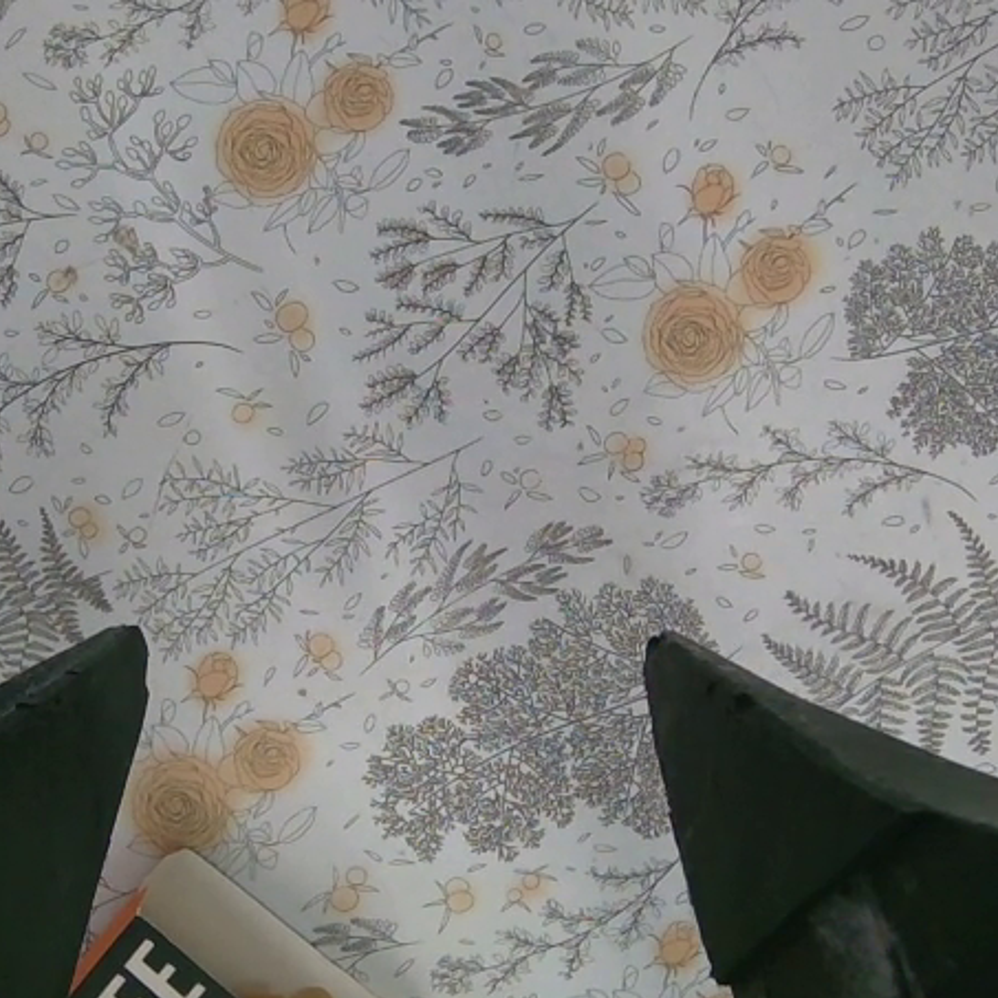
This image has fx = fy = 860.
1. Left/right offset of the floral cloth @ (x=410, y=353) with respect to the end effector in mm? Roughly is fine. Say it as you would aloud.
Four millimetres right
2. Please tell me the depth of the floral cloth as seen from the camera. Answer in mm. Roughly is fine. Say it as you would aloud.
Three hundred thirty-eight millimetres
